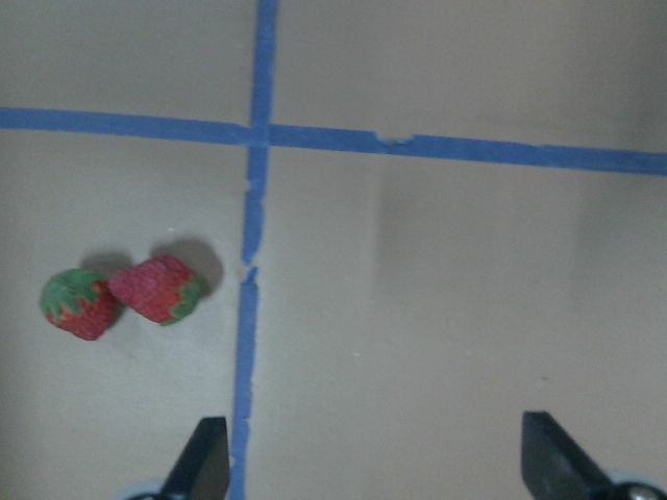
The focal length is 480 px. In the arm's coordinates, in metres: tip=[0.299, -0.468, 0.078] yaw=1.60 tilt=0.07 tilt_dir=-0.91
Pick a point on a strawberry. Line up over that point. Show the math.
Strawberry: at (161, 289)
Where the gripper would land: (370, 343)
Offset right in the image ≈ -0.093 m
Offset up in the image ≈ 0.035 m
Image right, in the arm's axes = (cos(yaw), sin(yaw)) = (cos(1.60), sin(1.60)) = (-0.029, 1.000)
Image up, in the arm's axes = (-sin(yaw), cos(yaw)) = (-1.000, -0.029)
Move = offset right * image right + offset up * image up = -0.093 * (-0.029, 1.000) + 0.035 * (-1.000, -0.029) = (-0.032, -0.094) m
New position = tip + move = (0.299, -0.468) + (-0.032, -0.094) = (0.267, -0.562) m
Length of the move = sqrt((-0.032)^2 + (-0.094)^2) = 0.099 m
Lined up before the move (within 0.02 m)? 0.099 >= 0.02, so no
